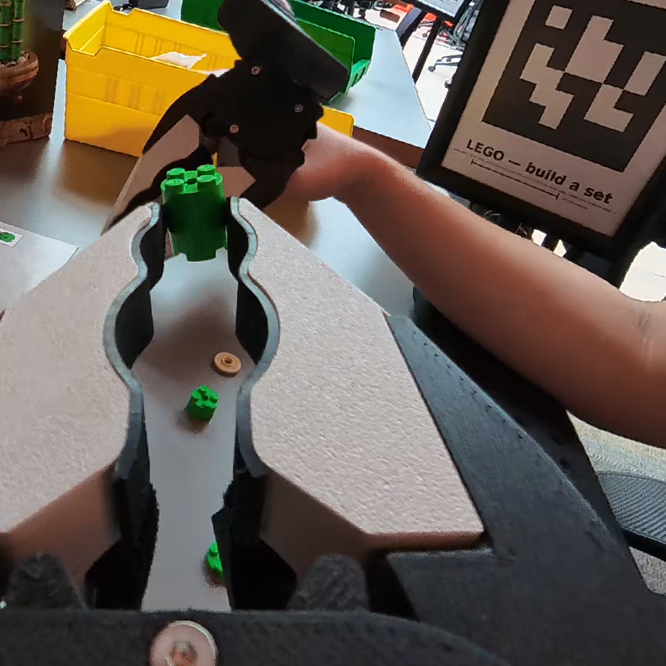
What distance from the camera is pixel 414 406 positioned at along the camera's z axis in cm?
8.6

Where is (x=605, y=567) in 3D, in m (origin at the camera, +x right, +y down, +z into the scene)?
(0.026, 0.023, 0.073)

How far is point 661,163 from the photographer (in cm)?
64.4

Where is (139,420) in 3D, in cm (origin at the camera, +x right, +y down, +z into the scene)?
(-2.7, 1.1, 7.6)

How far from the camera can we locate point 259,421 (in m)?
0.08

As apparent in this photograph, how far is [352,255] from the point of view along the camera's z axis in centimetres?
55.1

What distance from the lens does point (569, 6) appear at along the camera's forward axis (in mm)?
611

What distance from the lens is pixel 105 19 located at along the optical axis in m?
0.60

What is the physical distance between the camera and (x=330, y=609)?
2.45 inches

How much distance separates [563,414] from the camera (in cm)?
45.5

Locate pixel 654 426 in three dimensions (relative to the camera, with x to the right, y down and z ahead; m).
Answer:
(0.200, 0.054, 0.455)

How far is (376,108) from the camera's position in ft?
3.09
